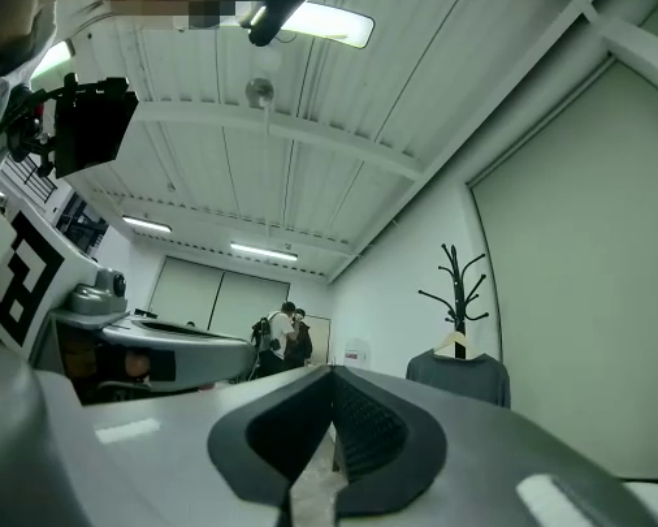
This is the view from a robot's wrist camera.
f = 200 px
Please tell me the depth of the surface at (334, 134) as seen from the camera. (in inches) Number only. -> 60.1
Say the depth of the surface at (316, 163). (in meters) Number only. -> 1.982
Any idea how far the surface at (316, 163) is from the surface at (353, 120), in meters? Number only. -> 0.625
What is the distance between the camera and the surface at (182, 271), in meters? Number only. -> 4.669
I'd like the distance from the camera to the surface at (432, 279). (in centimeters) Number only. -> 158.5
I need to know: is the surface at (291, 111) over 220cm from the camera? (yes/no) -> No
